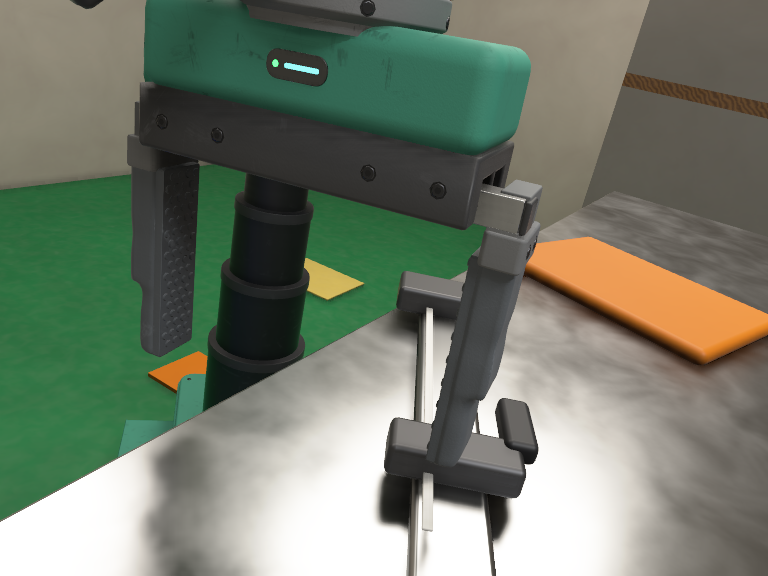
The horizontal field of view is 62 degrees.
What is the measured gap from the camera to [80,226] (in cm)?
256.6

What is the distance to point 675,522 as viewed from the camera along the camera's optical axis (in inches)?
10.33

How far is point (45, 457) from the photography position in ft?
4.55

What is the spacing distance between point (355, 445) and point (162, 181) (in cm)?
13.1

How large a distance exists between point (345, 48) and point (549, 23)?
352.9 centimetres

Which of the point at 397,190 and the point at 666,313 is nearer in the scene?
the point at 397,190

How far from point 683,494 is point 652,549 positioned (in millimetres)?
47

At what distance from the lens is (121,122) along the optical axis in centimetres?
314.7

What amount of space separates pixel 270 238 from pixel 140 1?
102.28 inches

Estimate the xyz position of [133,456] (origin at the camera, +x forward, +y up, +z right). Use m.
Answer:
(0.237, -0.063, -0.094)

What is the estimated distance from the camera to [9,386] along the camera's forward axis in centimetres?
158.0

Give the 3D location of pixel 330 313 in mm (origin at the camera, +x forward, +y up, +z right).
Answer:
(2284, -92, -192)

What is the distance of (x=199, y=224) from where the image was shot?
2.84m

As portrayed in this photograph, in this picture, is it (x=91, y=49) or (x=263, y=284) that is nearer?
(x=263, y=284)

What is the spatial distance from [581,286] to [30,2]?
9.474 ft

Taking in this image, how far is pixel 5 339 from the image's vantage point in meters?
1.76

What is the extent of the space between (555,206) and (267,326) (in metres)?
2.83

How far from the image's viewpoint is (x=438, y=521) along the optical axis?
226 millimetres

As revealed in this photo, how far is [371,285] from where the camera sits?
2584 mm

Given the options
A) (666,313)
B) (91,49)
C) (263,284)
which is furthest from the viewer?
(91,49)

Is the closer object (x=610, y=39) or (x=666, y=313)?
(x=666, y=313)

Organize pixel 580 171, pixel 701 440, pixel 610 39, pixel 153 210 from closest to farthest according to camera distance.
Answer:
pixel 153 210 < pixel 701 440 < pixel 610 39 < pixel 580 171

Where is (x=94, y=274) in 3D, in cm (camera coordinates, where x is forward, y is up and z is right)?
(221.0, 4.7, -100.6)
